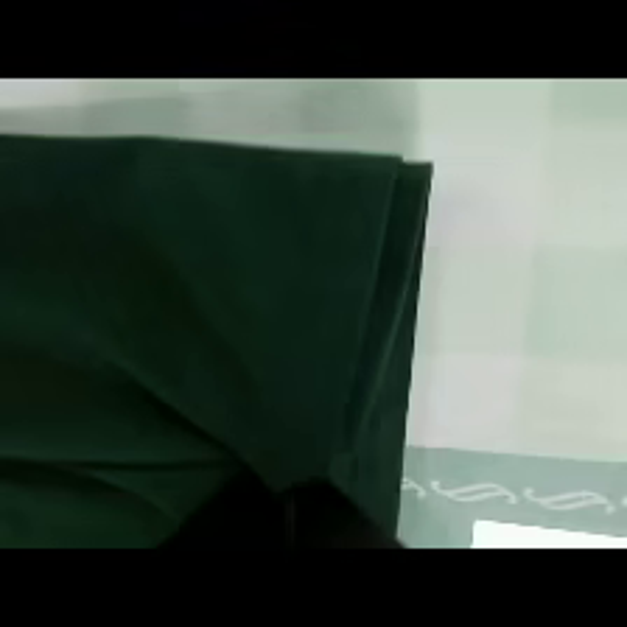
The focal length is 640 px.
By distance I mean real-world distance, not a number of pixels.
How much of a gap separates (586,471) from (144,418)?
0.582ft

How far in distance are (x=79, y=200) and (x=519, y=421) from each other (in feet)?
0.624

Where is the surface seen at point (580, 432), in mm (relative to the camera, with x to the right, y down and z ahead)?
(121, 33, 251)

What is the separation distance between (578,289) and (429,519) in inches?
4.54

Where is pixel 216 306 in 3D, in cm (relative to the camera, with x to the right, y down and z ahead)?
(-2.1, -1.6, 23.9)

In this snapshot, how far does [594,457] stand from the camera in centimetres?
25.4

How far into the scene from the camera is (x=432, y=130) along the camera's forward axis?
8.69 inches

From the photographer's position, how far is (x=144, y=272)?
0.792ft

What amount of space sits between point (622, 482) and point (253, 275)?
0.168 metres

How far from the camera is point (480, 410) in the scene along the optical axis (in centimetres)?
25.6

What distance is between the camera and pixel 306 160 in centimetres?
22.8

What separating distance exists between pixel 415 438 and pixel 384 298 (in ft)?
0.222

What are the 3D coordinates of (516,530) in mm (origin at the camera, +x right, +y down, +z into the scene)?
(104, 78, 274)

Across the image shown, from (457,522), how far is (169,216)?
0.176 meters

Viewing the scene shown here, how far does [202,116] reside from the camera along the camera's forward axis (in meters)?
0.235

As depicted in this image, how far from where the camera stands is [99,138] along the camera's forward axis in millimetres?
241

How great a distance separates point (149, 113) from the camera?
0.783ft

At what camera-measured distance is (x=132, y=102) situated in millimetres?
238
